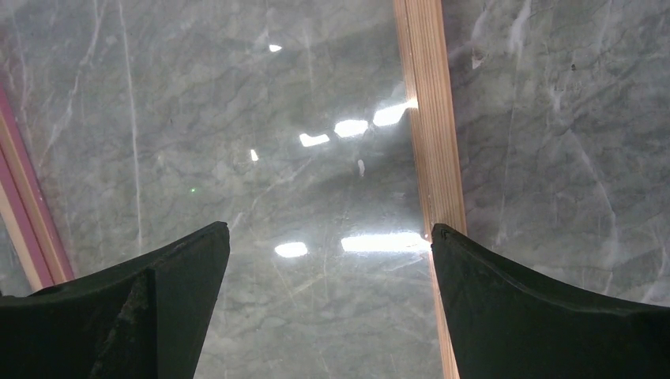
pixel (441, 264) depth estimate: 5.2 in
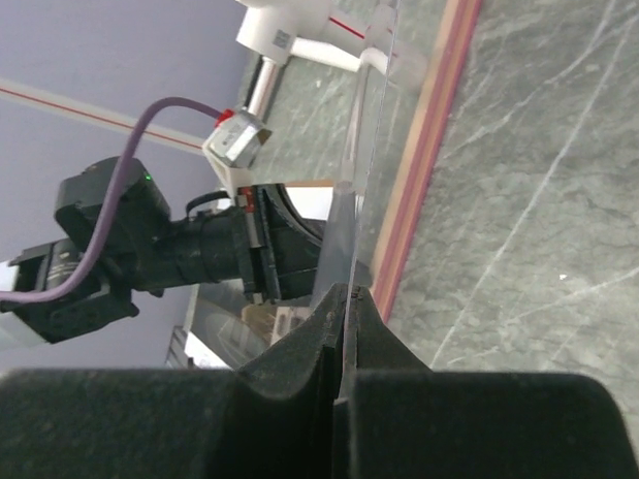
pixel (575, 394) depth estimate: 1.2 in
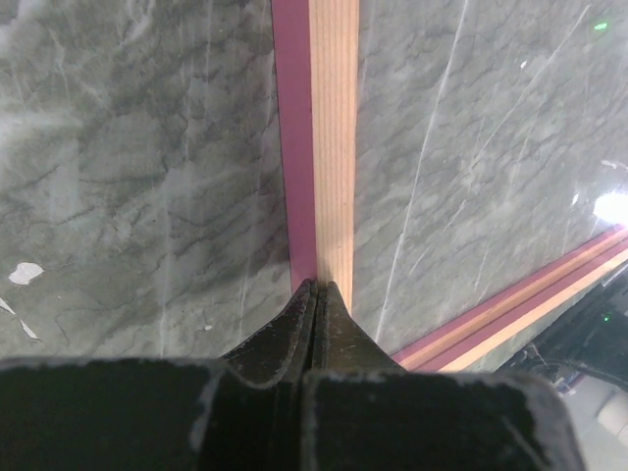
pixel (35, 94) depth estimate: 3.9 in
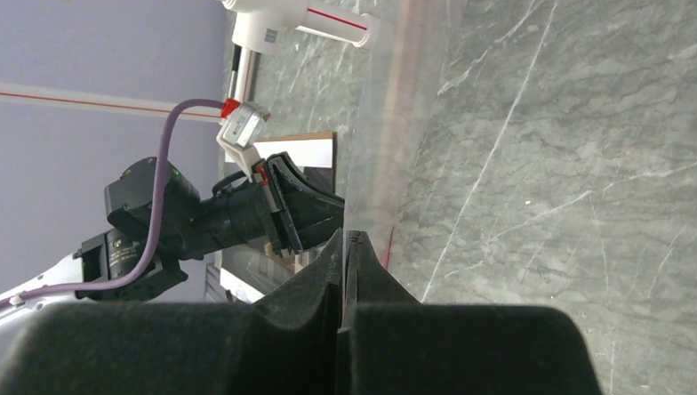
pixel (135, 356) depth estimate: 1.2 in
